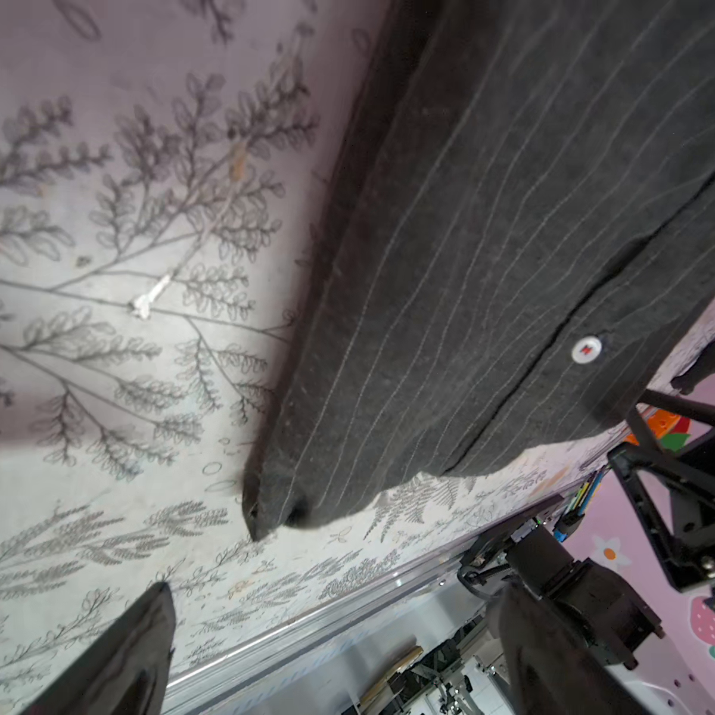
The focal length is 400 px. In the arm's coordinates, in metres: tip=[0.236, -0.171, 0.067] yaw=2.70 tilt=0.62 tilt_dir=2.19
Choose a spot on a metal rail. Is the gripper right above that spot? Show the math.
Metal rail: pixel (341, 621)
Spot straight below the gripper: (262, 464)
Gap right in the picture ≈ 0.043 m
Gap up in the picture ≈ -0.268 m
Picture right, in the arm's axes = (cos(yaw), sin(yaw)) = (cos(2.70), sin(2.70)) = (-0.904, 0.427)
Picture up, in the arm's axes = (-sin(yaw), cos(yaw)) = (-0.427, -0.904)
Move = gap right × picture right + gap up × picture up = 0.043 × (-0.904, 0.427) + (-0.268) × (-0.427, -0.904) = (0.076, 0.261) m
Goal = tip + move = (0.236, -0.171) + (0.076, 0.261) = (0.312, 0.090) m
Length of the move = √(0.076² + 0.261²) = 0.272 m
Lined up (within 0.02 m)? 0.272 ≥ 0.02, so no
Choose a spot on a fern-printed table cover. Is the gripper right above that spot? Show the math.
Fern-printed table cover: pixel (31, 279)
Spot straight below the gripper: (262, 464)
Gap right in the picture ≈ -0.030 m
Gap up in the picture ≈ 0.062 m
Picture right, in the arm's axes = (cos(yaw), sin(yaw)) = (cos(2.70), sin(2.70)) = (-0.904, 0.427)
Picture up, in the arm's axes = (-sin(yaw), cos(yaw)) = (-0.427, -0.904)
Move = gap right × picture right + gap up × picture up = -0.030 × (-0.904, 0.427) + 0.062 × (-0.427, -0.904) = (0.001, -0.069) m
Goal = tip + move = (0.236, -0.171) + (0.001, -0.069) = (0.237, -0.240) m
Length of the move = √(0.001² + (-0.069)²) = 0.069 m
Lined up (within 0.02 m)? 0.069 ≥ 0.02, so no
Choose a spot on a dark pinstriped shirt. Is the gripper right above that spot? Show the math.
Dark pinstriped shirt: pixel (557, 236)
Spot straight below the gripper: (262, 464)
Gap right in the picture ≈ 0.085 m
Gap up in the picture ≈ 0.054 m
Picture right, in the arm's axes = (cos(yaw), sin(yaw)) = (cos(2.70), sin(2.70)) = (-0.904, 0.427)
Picture up, in the arm's axes = (-sin(yaw), cos(yaw)) = (-0.427, -0.904)
Move = gap right × picture right + gap up × picture up = 0.085 × (-0.904, 0.427) + 0.054 × (-0.427, -0.904) = (-0.100, -0.013) m
Goal = tip + move = (0.236, -0.171) + (-0.100, -0.013) = (0.136, -0.184) m
Length of the move = √((-0.100)² + (-0.013)²) = 0.101 m
Lined up (within 0.02 m)? 0.101 ≥ 0.02, so no
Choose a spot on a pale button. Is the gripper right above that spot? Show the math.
Pale button: pixel (587, 350)
Spot straight below the gripper: (262, 464)
Gap right in the picture ≈ 0.130 m
Gap up in the picture ≈ -0.002 m
Picture right, in the arm's axes = (cos(yaw), sin(yaw)) = (cos(2.70), sin(2.70)) = (-0.904, 0.427)
Picture up, in the arm's axes = (-sin(yaw), cos(yaw)) = (-0.427, -0.904)
Move = gap right × picture right + gap up × picture up = 0.130 × (-0.904, 0.427) + (-0.002) × (-0.427, -0.904) = (-0.117, 0.057) m
Goal = tip + move = (0.236, -0.171) + (-0.117, 0.057) = (0.119, -0.114) m
Length of the move = √((-0.117)² + 0.057²) = 0.130 m
Lined up (within 0.02 m)? 0.130 ≥ 0.02, so no
